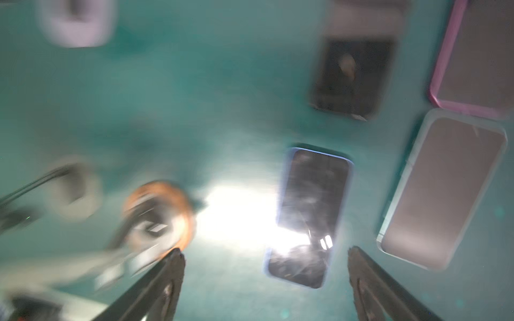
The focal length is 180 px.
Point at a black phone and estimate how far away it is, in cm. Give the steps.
Pixel: (365, 25)
Edge pixels: (323, 44), (390, 61)
Size in pixels = sqrt((390 - 323)^2 + (61 - 44)^2) = 69 px
Actual size: about 7.0 cm
Distance = focal length * actual size / size in pixels = 180 * 7.0 / 69 = 18.3 cm
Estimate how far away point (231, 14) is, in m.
0.202
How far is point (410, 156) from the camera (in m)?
0.190
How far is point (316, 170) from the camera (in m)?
0.206
